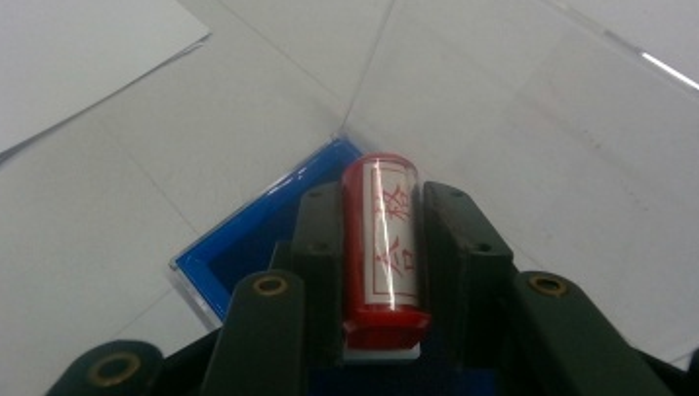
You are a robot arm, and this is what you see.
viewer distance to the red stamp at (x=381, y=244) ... 9.1 cm
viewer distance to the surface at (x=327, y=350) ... 7.8 cm
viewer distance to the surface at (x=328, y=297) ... 7.6 cm
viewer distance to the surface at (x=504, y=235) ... 18.1 cm
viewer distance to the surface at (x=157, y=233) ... 17.4 cm
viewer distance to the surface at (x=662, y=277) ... 17.6 cm
